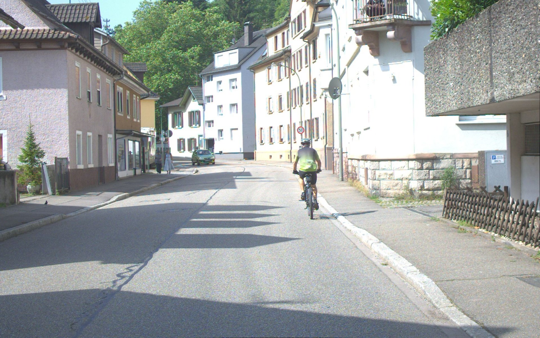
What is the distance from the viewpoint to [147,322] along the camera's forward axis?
8.65 m

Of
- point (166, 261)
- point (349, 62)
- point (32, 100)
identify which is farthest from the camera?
point (349, 62)

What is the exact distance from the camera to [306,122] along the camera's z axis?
7982cm

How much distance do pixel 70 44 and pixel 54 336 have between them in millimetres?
28407

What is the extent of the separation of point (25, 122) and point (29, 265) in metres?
22.3

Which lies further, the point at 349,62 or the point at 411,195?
the point at 349,62

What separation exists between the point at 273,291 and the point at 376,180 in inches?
737

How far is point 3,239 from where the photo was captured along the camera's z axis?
18.2m

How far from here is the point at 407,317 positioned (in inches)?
350

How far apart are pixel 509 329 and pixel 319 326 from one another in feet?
5.25

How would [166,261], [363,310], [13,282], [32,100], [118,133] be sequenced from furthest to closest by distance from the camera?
[118,133] → [32,100] → [166,261] → [13,282] → [363,310]

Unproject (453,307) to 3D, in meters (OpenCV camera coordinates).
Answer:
(1.78, 1.35, 9.26)

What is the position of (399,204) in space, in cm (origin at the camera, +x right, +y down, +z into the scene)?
(338, 100, 2483)

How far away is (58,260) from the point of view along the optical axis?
1452cm

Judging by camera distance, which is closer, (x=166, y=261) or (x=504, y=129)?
(x=166, y=261)

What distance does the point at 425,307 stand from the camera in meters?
9.43

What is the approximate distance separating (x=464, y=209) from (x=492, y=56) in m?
4.25

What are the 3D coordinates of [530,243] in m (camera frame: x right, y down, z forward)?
(3.48, 1.03, 12.79)

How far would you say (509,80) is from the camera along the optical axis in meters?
12.6

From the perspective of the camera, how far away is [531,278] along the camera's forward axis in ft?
33.9

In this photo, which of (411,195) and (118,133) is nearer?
(411,195)

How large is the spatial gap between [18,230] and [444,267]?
10.7m

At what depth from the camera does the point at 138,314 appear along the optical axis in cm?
910
